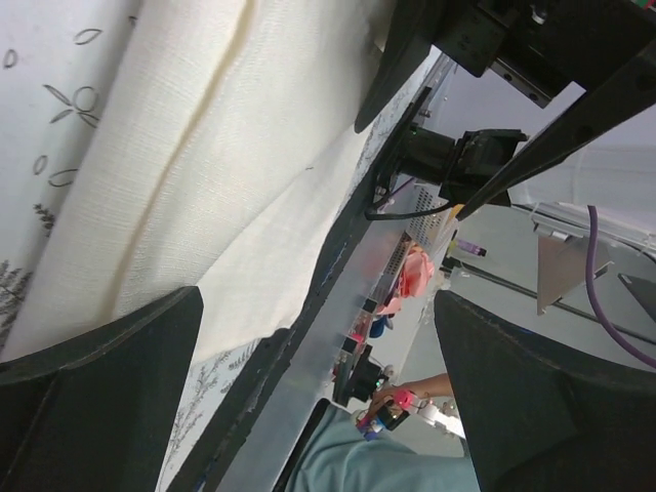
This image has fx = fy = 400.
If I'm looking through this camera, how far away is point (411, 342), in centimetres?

The depth is 255.9 cm.

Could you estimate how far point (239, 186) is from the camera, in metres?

Its depth is about 0.177 m.

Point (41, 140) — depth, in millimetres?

96 mm.

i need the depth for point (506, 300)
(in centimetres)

Around 291.0 cm.

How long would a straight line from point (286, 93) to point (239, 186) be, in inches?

I get 1.9 in.

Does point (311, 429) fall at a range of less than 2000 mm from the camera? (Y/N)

Y.

